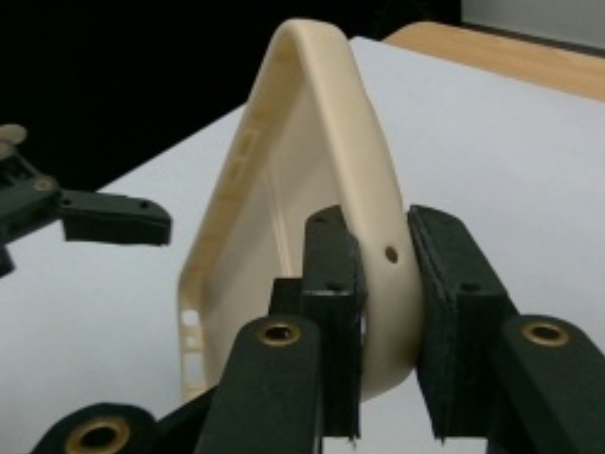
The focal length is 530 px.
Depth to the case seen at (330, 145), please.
around 0.106 m
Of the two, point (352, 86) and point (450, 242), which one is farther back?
point (352, 86)
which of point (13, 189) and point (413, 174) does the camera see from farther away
point (413, 174)
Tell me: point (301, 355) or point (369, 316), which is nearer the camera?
point (301, 355)
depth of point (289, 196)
around 0.175 m
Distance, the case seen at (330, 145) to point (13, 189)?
around 0.146 m
